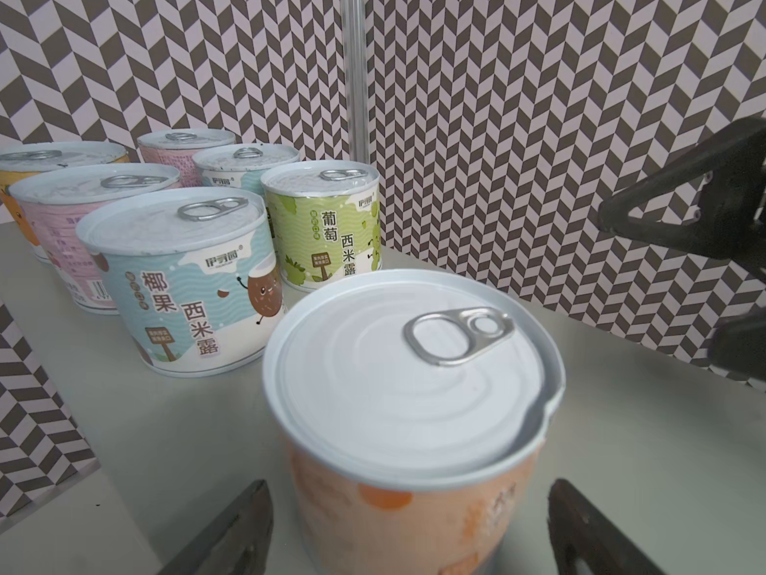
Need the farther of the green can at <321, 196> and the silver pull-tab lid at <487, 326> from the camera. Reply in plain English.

Of the green can at <321, 196> and the silver pull-tab lid at <487, 326>, the one sitting further away is the green can.

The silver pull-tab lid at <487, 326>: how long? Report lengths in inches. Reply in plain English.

Along its longest axis, the silver pull-tab lid at <487, 326> measures 1.2 inches.

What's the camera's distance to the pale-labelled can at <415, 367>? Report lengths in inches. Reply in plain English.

From where the picture was taken, the pale-labelled can at <415, 367> is about 3.3 inches away.

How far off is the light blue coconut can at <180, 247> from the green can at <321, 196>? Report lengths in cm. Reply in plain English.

The straight-line distance between the green can at <321, 196> and the light blue coconut can at <180, 247> is 8.4 centimetres.

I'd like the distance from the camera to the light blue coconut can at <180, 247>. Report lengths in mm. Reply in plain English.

The distance between the lens and the light blue coconut can at <180, 247> is 125 millimetres.

